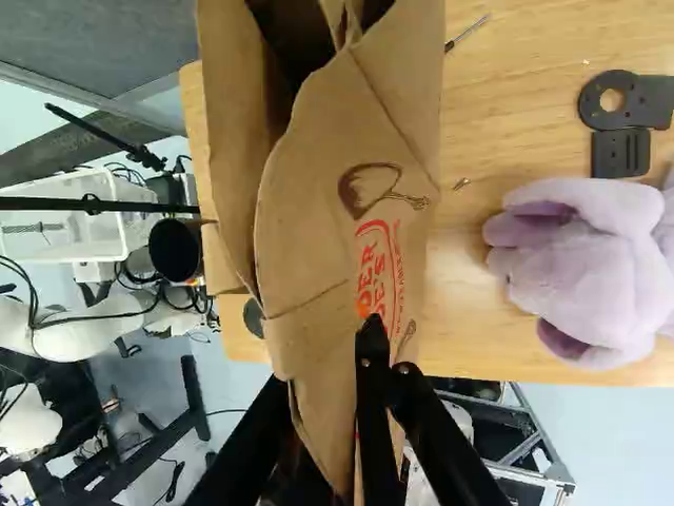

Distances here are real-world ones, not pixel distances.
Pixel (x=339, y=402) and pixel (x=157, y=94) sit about 32.6 in from each other.
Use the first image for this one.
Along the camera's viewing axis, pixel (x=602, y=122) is 12.4 in out.
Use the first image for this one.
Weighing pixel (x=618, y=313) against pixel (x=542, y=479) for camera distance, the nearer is pixel (x=618, y=313).
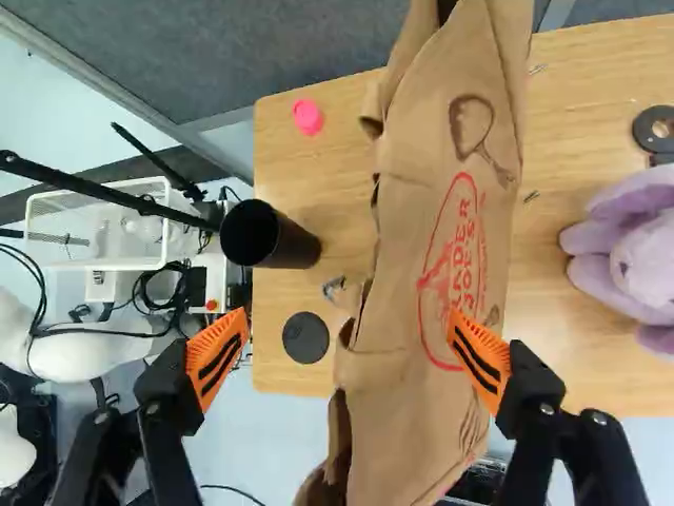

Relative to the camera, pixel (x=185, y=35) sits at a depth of 17.0 in.
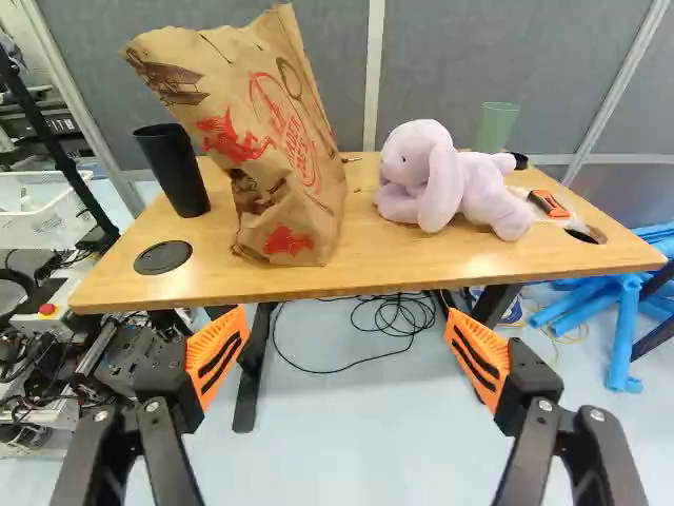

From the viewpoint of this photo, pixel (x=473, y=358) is 5.6 in away.
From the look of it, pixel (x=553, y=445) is 3.5 in from the camera.
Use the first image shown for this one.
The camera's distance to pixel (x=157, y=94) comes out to 23.9 in.
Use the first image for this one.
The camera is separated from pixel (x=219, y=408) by 62.7 in.
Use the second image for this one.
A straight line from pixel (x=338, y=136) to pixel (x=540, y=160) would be 13.6 in long.
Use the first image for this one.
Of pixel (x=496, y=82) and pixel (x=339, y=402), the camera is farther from pixel (x=496, y=82).
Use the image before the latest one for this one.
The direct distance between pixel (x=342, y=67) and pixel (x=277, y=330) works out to 21.7 in.
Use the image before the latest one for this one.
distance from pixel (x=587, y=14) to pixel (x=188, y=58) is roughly 28.5 in
